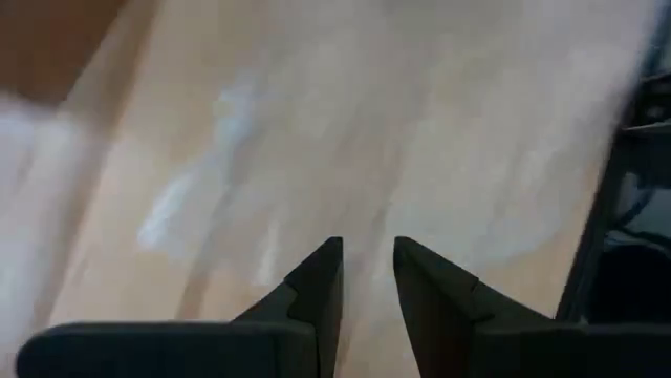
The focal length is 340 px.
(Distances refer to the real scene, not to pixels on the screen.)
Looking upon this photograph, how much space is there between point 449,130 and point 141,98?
25.6 centimetres

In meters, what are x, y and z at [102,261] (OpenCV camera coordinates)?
(-0.193, 0.057, 0.275)

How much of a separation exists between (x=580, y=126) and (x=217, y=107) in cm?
31.0

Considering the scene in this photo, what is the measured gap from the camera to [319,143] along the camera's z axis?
11.09 inches

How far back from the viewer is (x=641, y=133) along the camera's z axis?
10.63 inches

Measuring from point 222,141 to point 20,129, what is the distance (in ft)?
0.527

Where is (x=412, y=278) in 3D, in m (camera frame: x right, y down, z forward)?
(0.019, 0.022, 0.087)

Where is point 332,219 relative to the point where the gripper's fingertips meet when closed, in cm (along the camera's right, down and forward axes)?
(-1.5, 0.4, 17.4)

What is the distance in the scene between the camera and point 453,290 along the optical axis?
0.070 meters

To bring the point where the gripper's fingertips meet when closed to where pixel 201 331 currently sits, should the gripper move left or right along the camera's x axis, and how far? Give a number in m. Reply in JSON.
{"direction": "left", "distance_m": 0.024}

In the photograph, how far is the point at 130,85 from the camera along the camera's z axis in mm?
274

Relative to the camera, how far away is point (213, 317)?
0.919 feet

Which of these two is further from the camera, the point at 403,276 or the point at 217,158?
the point at 217,158

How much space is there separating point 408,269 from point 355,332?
220 mm

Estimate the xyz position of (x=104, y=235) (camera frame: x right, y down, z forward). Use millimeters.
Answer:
(-191, 35, 275)

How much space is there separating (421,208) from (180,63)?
23.3cm

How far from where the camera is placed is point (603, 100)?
0.293 m

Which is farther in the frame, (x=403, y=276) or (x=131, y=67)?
(x=131, y=67)

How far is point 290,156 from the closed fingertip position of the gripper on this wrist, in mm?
184

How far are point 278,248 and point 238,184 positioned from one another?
0.204ft

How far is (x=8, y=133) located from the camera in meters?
0.269

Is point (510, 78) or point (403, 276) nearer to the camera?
point (403, 276)

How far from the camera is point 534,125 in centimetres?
29.1

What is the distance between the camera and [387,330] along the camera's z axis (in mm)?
288

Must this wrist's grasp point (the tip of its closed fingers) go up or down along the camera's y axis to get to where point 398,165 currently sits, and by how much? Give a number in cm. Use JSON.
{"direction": "up", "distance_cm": 4.2}
